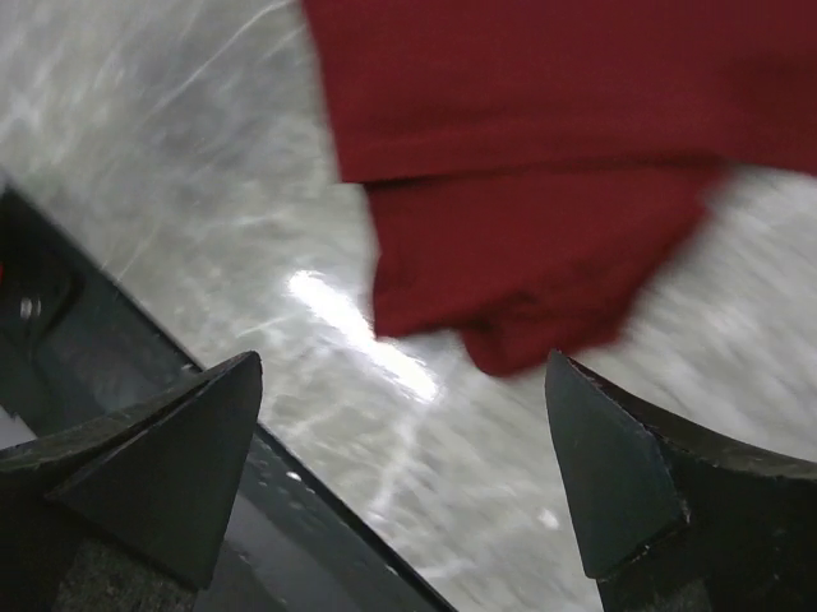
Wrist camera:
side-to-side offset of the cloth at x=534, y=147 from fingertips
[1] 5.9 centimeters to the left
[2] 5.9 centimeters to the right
[2]
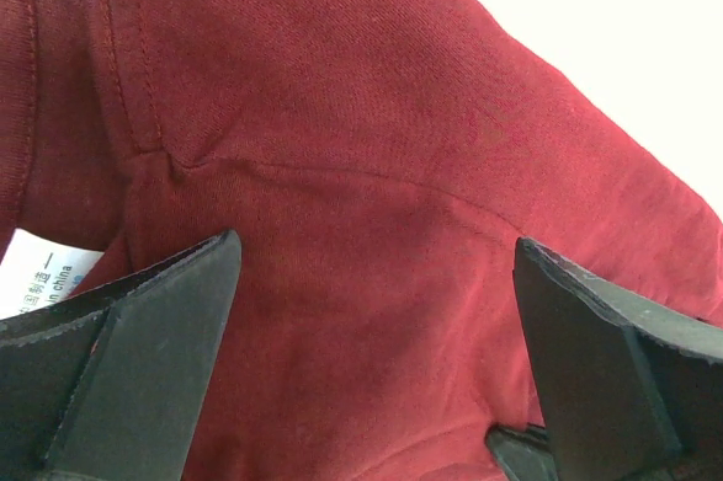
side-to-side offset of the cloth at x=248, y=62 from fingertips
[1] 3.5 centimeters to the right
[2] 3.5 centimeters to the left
[2]
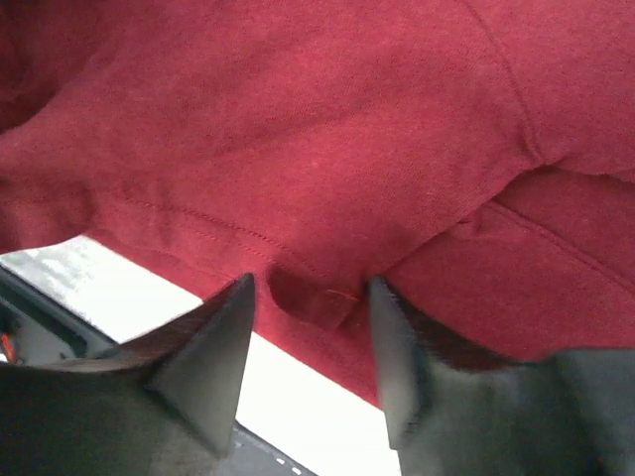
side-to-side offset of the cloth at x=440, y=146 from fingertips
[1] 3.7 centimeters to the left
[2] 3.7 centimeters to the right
[2]
